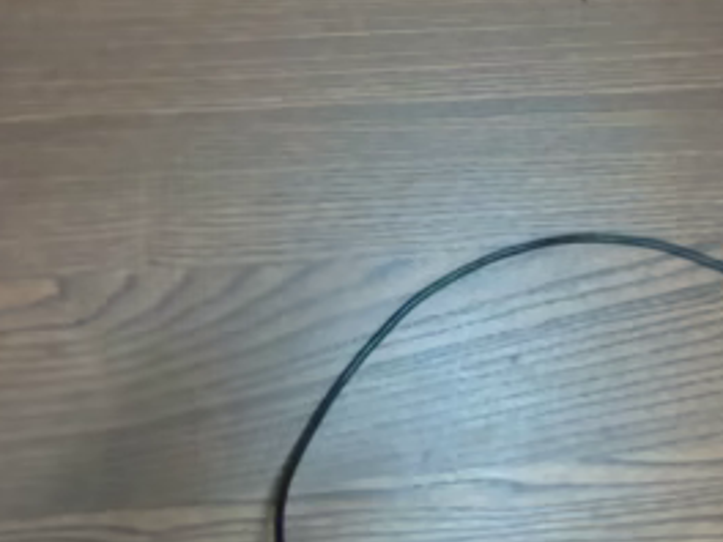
The spot at (675, 17) has a depth from the camera of 0.546 meters.
Seen from the camera, the spot at (116, 532) lies at a depth of 0.465 meters.
The estimated depth of the spot at (677, 529) from the camera is 0.477 meters.
The camera sees the spot at (102, 223) at a depth of 0.501 meters.
The spot at (362, 310) sits 0.496 meters from the camera.
The distance from the spot at (127, 453) to the spot at (362, 310) is 0.144 meters.
